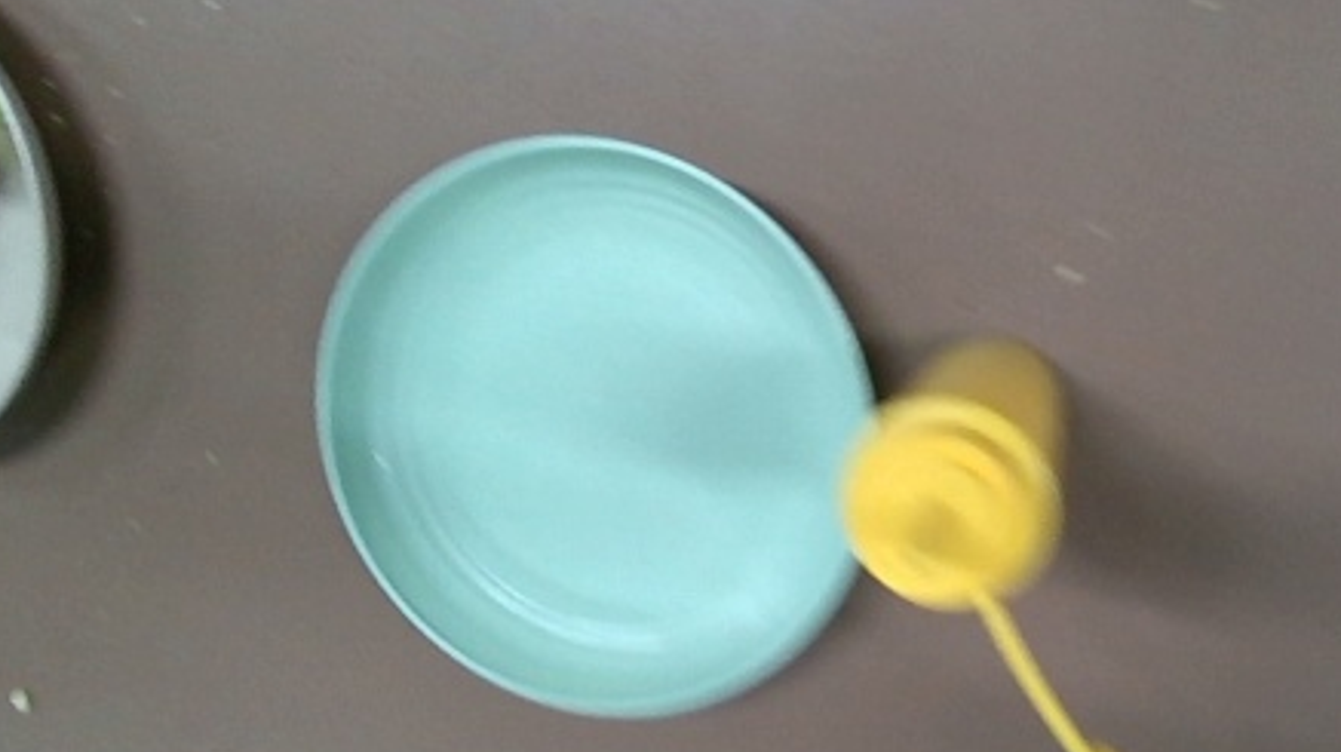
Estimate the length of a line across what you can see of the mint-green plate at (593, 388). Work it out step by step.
Actual size ≈ 19.8 cm
Opposite edges: (559, 706), (621, 142)
Size in pixels = √((621 − 559)² + (706 − 142)²) = 567 px
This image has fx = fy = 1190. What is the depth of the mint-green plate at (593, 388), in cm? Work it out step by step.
Distance = focal length × actual size / size in pixels = 1190 × 19.8 / 567 = 41.6 cm
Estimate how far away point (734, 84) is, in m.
0.389
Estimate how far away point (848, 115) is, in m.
0.384
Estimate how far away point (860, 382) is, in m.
0.378
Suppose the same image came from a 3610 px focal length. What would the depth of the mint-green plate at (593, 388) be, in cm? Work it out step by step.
Distance = focal length × actual size / size in pixels = 3610 × 19.8 / 567 = 126.1 cm
